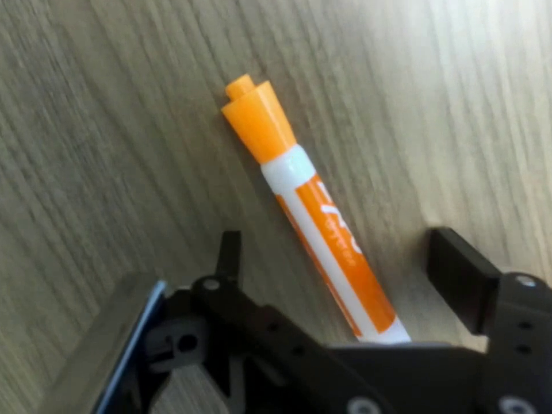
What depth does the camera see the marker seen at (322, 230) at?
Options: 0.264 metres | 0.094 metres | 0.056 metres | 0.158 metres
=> 0.158 metres
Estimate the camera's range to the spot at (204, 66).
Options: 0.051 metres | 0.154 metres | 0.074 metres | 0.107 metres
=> 0.154 metres
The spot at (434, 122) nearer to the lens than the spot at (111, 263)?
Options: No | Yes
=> Yes
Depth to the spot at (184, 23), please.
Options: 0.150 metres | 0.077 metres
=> 0.150 metres
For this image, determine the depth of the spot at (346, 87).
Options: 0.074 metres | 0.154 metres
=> 0.154 metres
